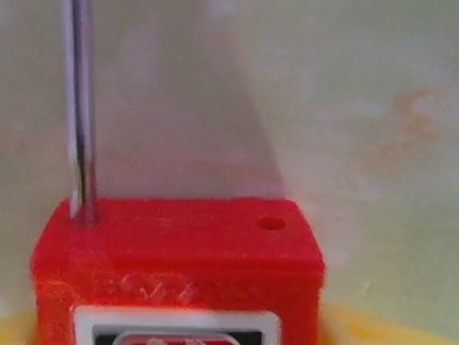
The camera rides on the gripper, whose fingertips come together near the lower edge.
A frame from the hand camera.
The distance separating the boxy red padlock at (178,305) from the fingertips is 0.025 meters.
